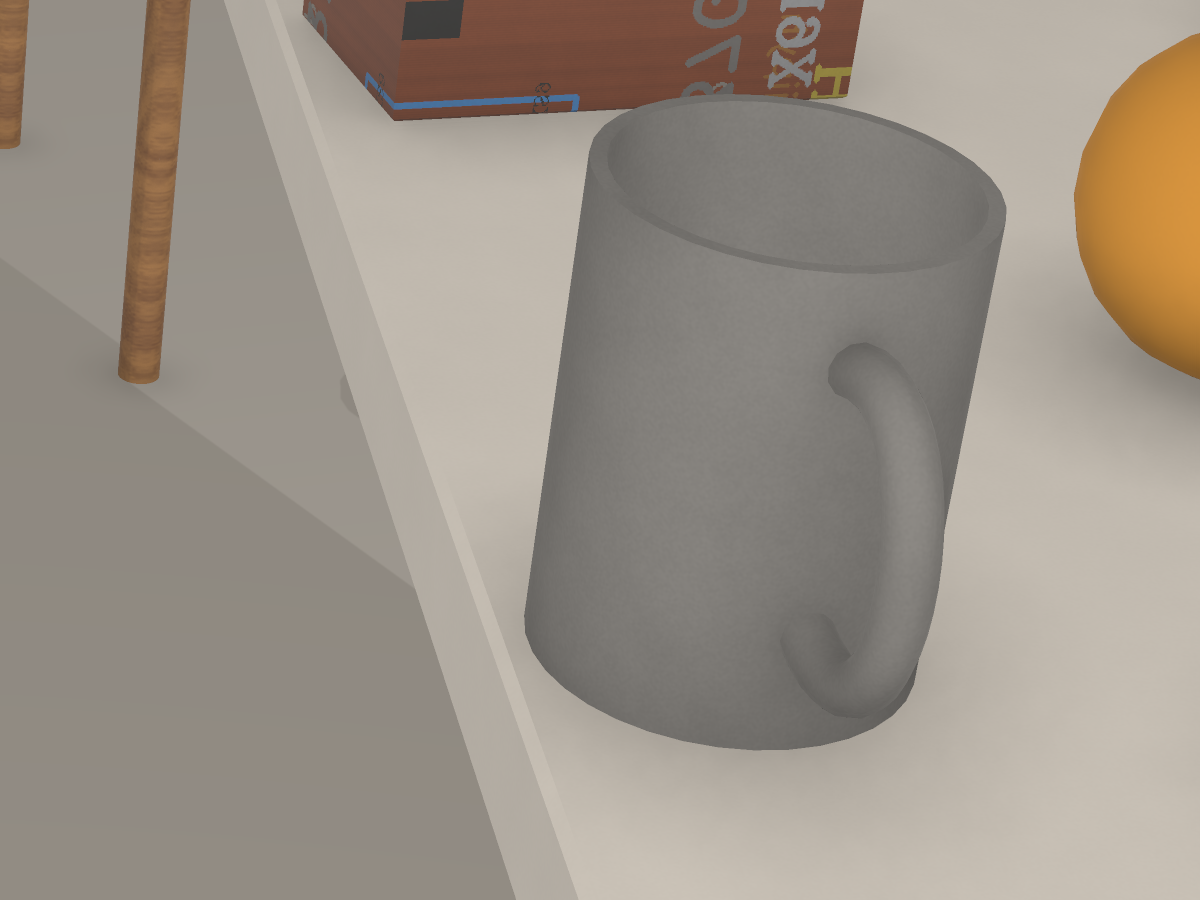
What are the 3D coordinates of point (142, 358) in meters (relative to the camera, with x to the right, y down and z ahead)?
(-0.307, -0.061, 2.532)

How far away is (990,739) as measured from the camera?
65.9 cm

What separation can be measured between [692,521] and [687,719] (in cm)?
3.8

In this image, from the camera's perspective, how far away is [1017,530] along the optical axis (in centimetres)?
72.8

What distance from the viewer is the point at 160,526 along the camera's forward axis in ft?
7.799

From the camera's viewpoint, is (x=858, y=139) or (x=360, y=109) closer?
(x=858, y=139)

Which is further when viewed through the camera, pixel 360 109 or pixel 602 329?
pixel 360 109

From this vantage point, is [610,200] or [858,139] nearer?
[610,200]

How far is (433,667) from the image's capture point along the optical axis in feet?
7.452

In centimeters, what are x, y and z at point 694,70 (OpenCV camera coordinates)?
(2.2, -8.9, 88.7)

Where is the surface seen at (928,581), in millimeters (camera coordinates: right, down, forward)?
(52, 21, 592)

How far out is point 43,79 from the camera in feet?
9.737

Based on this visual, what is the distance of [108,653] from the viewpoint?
88.10 inches

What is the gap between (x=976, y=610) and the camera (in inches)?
27.50

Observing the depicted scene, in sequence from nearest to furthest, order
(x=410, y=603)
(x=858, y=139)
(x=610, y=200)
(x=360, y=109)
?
(x=610, y=200)
(x=858, y=139)
(x=360, y=109)
(x=410, y=603)

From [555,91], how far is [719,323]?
10.79 inches

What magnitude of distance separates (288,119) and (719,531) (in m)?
0.291

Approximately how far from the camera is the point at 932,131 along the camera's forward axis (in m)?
0.898

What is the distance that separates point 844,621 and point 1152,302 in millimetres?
159

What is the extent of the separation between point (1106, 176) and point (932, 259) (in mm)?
169

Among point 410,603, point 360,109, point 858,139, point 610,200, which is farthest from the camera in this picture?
point 410,603

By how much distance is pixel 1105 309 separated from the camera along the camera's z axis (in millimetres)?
789
